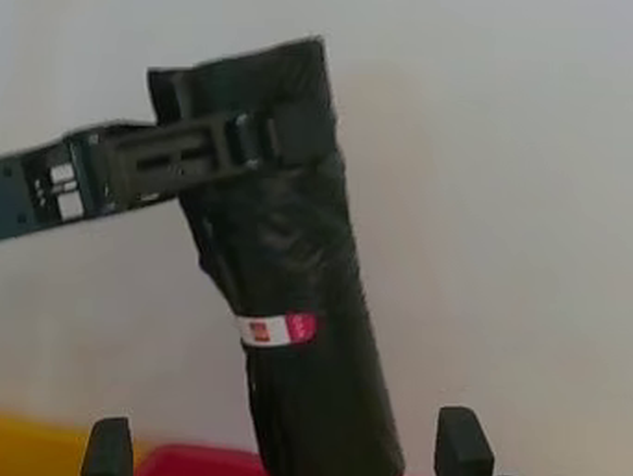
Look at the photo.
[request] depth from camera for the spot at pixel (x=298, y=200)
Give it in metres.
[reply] around 0.226 metres
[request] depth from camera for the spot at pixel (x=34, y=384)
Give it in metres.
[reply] around 0.465 metres
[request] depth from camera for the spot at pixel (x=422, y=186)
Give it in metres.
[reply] around 0.355 metres
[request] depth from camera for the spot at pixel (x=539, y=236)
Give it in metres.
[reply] around 0.344 metres
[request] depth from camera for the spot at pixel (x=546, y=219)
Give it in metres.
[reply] around 0.341 metres
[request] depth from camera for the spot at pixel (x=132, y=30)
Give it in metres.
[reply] around 0.381 metres
